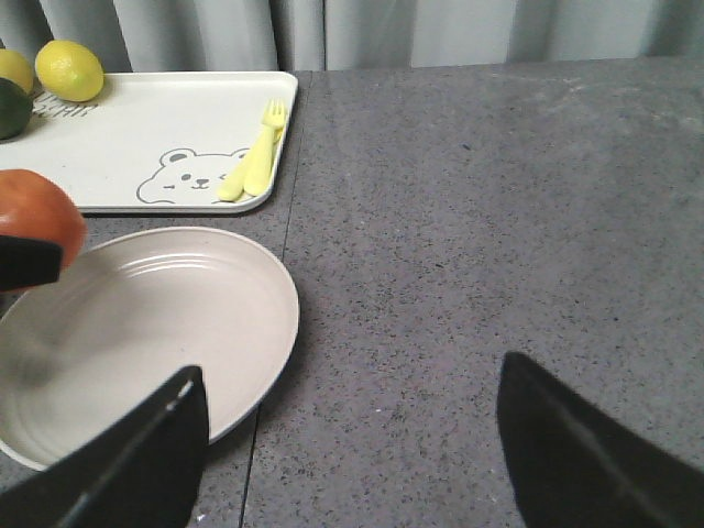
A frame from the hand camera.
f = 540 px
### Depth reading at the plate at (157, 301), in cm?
approx. 39.7 cm

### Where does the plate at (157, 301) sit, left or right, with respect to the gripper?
left

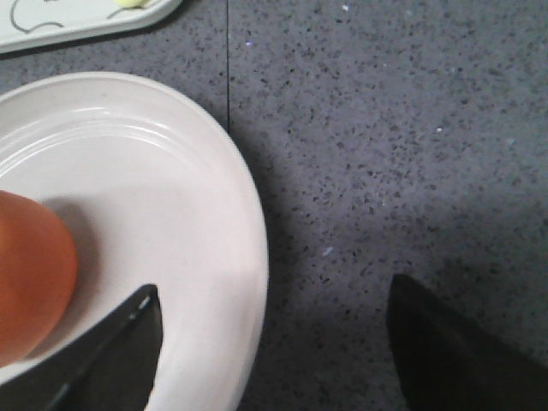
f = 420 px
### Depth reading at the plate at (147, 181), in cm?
approx. 19.6 cm

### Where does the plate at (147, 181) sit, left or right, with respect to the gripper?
left

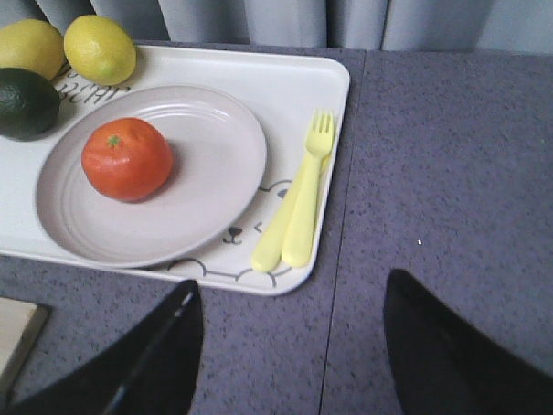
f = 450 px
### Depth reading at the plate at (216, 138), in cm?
approx. 43.0 cm

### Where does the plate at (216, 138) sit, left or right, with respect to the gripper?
left

